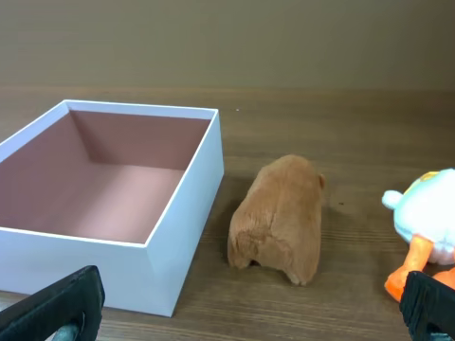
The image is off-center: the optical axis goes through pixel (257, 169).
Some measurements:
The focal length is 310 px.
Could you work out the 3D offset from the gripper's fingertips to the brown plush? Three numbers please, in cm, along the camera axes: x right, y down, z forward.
(1.3, 1.2, 14.6)
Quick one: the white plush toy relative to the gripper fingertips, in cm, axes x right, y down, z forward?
(15.7, 1.2, 15.8)
